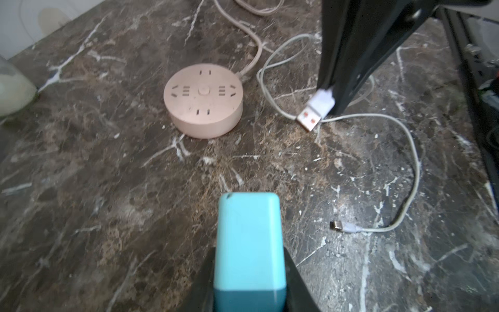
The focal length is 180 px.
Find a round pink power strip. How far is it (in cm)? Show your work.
Pixel: (203, 91)
Opposite edges: (164, 101), (242, 101)
Apparent span = 242 − 164 = 78 px
Real span ≈ 9.5 cm
Depth = focal length × real span / apparent span = 180 × 9.5 / 78 = 21.9 cm
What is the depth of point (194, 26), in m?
0.340
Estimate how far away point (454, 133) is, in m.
0.257
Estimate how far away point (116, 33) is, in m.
0.318
